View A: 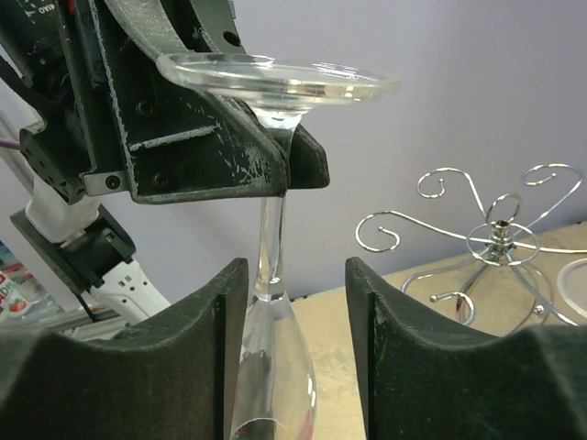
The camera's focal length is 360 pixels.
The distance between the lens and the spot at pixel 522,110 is 64.9 cm.
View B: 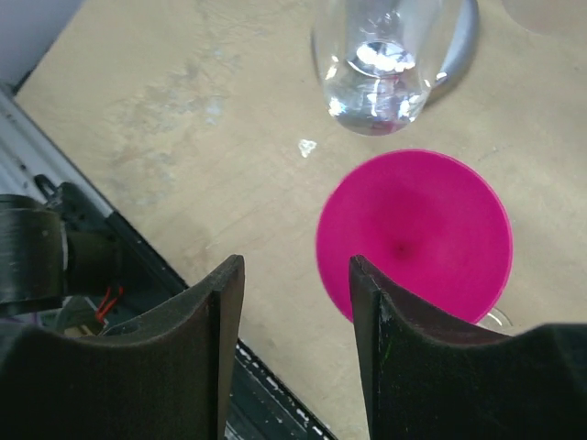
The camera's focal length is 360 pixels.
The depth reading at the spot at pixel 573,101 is 29.1 cm.
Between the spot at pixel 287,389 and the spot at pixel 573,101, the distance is 34.5 cm.
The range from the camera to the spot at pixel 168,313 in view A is 8.8 cm.
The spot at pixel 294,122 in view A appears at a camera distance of 10.7 cm.
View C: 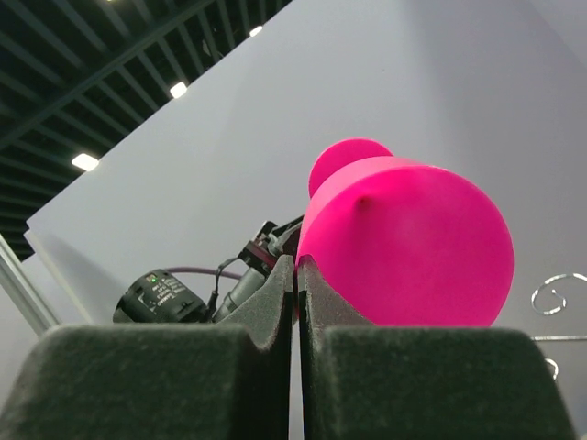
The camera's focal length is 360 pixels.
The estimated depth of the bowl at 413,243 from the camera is 15.5 cm.
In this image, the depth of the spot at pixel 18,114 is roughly 201.6 cm.
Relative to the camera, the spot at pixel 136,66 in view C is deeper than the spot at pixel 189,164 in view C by 159.2 cm.
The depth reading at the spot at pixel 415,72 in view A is 60.4 cm.
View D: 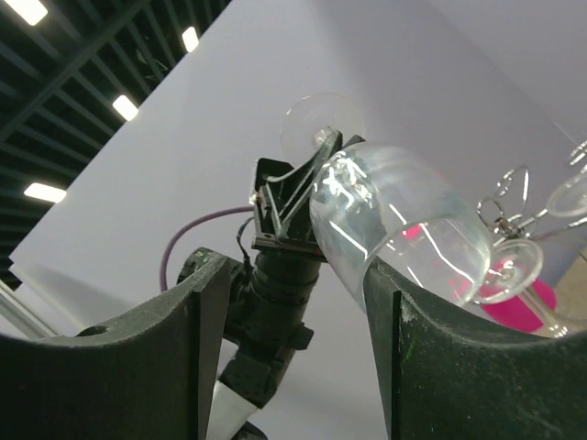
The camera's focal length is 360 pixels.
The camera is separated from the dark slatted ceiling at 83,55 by 217.2 cm.
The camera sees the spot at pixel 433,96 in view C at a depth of 67.3 cm.
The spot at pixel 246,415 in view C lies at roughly 4.1 cm from the camera.
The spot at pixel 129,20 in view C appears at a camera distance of 205.3 cm.
